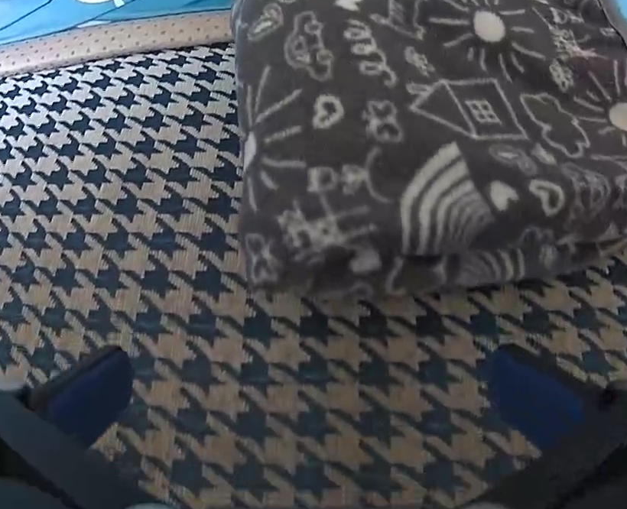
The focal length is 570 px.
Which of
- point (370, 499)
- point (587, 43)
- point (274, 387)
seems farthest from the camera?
point (587, 43)

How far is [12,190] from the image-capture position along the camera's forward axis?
11.64 inches

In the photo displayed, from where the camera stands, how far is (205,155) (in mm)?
302

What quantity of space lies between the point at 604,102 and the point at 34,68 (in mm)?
380

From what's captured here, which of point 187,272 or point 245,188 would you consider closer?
point 245,188

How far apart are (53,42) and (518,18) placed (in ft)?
1.060

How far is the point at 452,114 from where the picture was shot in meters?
0.219

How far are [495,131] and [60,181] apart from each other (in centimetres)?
23.0

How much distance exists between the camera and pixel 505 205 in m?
0.194

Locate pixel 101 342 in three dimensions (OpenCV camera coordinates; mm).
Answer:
(-94, 40, 240)

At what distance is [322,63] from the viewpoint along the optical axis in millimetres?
223

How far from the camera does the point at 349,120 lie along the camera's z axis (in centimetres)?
21.2

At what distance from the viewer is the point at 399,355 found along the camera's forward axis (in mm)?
231

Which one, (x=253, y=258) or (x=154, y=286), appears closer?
(x=253, y=258)

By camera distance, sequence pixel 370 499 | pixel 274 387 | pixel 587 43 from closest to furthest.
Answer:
1. pixel 370 499
2. pixel 274 387
3. pixel 587 43

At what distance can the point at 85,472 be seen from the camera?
0.068 m

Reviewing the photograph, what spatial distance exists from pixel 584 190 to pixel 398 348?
0.322 ft

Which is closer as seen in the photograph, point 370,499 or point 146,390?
point 370,499

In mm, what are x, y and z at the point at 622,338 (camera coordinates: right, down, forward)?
(138, 39, 228)

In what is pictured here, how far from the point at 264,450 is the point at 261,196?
97mm

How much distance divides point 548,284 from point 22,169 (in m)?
0.294

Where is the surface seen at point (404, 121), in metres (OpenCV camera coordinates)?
(0.035, -0.051, 0.212)

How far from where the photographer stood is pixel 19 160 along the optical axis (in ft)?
1.017
